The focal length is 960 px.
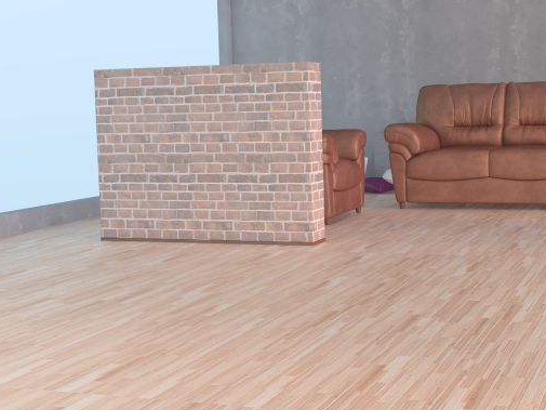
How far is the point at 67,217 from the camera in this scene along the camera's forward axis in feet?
23.6

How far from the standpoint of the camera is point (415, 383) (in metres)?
2.75

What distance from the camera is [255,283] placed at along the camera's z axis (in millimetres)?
4423

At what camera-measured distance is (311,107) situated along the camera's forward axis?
5514 mm

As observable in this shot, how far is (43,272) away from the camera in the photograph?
4991mm

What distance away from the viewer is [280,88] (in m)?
5.54

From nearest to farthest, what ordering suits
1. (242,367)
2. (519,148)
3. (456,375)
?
(456,375)
(242,367)
(519,148)

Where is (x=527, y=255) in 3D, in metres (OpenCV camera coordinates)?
(1.32, 0.27, 4.91)

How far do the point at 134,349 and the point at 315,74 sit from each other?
8.76ft

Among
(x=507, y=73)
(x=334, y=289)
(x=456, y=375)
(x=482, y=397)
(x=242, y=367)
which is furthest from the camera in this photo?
(x=507, y=73)

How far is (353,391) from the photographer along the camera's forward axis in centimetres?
271

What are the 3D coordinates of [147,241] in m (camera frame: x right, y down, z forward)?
(-0.76, 0.22, 5.98)

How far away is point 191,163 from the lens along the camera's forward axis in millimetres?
5815

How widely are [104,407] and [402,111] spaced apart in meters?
6.70

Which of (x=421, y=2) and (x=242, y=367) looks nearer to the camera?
(x=242, y=367)

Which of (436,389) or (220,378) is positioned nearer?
(436,389)

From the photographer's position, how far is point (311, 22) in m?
9.27

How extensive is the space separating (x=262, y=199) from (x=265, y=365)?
268 centimetres

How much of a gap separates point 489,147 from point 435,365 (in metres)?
4.60

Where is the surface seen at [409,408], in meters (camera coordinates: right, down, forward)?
(0.36, 0.54, 2.54)

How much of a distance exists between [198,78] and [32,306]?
81.7 inches

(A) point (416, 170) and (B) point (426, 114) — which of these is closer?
(A) point (416, 170)

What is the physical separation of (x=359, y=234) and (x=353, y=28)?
3.66 meters
